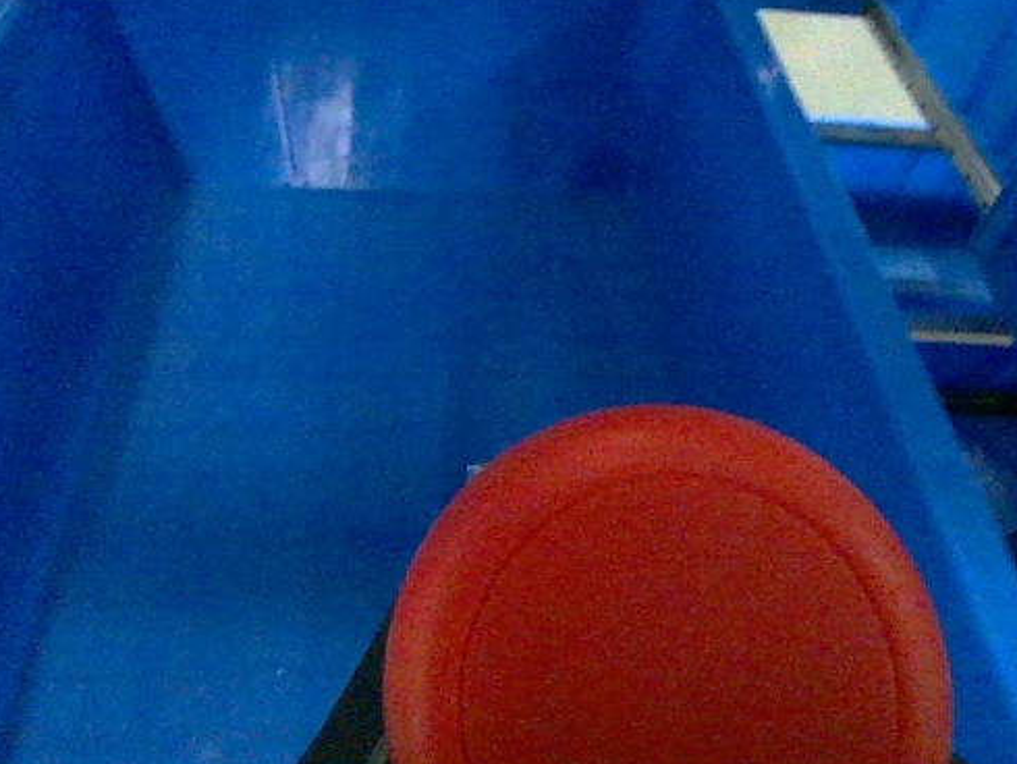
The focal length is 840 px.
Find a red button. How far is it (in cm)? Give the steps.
Pixel: (671, 638)
Edge pixels: (389, 629), (941, 629)
Size in the image = 941 − 389 = 552 px
Real size ≈ 4.3 cm
Distance from the camera = focal length × real size ÷ size in the image = 840 × 4.3 ÷ 552 = 6.5 cm
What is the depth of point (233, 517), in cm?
42.1
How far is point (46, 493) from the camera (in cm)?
40.0
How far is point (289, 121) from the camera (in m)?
0.528
